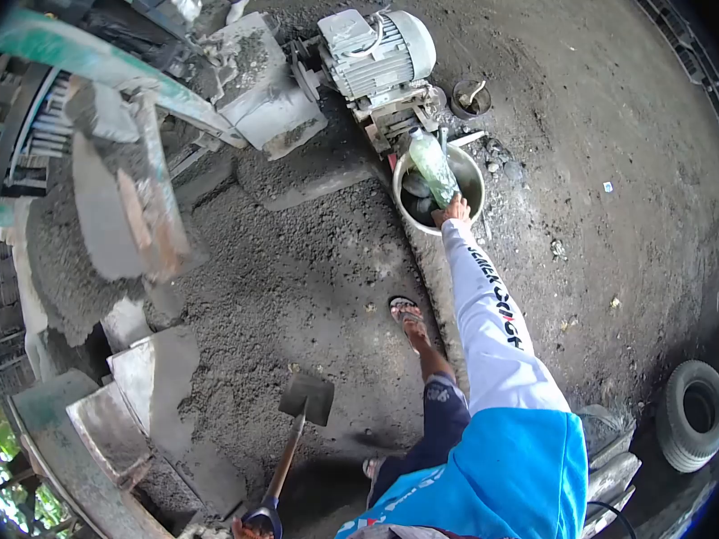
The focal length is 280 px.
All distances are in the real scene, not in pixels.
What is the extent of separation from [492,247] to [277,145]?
0.91 metres

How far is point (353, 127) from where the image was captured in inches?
40.33

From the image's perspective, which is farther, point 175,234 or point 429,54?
point 429,54

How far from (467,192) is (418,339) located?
57.4 cm

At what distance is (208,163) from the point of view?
102.8 centimetres

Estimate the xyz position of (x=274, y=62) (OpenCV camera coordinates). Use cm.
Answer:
(-26.0, -65.8, 66.1)

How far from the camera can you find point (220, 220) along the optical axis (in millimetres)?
1218

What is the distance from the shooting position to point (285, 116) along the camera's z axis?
0.91 m

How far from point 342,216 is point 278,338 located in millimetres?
665

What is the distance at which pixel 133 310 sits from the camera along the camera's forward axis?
968mm

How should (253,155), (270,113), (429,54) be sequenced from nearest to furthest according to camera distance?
(429,54), (270,113), (253,155)

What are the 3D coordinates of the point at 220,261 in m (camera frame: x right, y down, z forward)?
(-0.699, -0.042, 1.276)

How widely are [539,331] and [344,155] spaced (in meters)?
1.06

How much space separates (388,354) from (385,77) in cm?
107.1

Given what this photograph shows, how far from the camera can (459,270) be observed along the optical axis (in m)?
0.48

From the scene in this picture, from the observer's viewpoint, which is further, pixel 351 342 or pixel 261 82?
pixel 351 342

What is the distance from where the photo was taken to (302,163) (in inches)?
41.33

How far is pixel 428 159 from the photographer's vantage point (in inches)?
26.20

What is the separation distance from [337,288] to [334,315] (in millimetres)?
121

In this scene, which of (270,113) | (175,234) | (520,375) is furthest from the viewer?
(270,113)

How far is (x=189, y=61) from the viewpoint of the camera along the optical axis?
65.6 centimetres

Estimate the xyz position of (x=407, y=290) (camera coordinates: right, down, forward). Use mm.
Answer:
(205, 90, 1169)

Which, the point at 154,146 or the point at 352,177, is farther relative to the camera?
the point at 352,177
